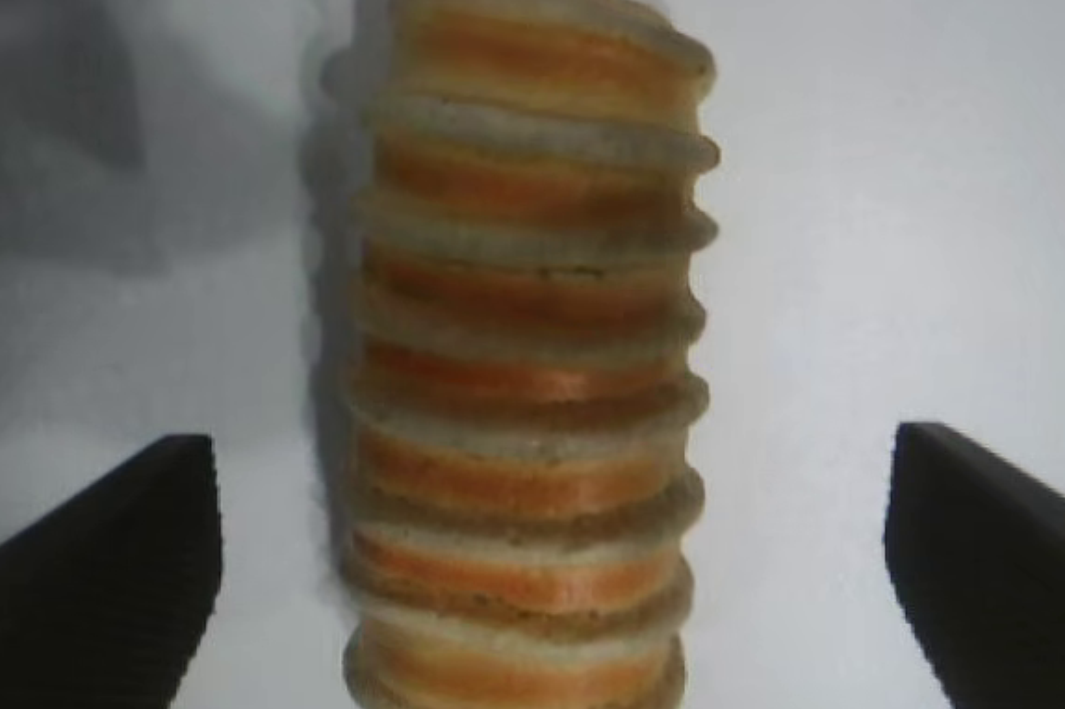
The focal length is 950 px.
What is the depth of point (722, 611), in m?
0.176
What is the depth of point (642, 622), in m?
0.126
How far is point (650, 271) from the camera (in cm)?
12.4
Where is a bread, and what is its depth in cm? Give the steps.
Pixel: (526, 399)
Edges: (362, 336), (687, 349)
Span in the image = sqrt((687 - 362)**2 + (349 - 336)**2) = 325 px
Actual span ~ 4.5 cm
Distance = focal length * actual span / span in the image = 950 * 4.5 / 325 = 13.2 cm
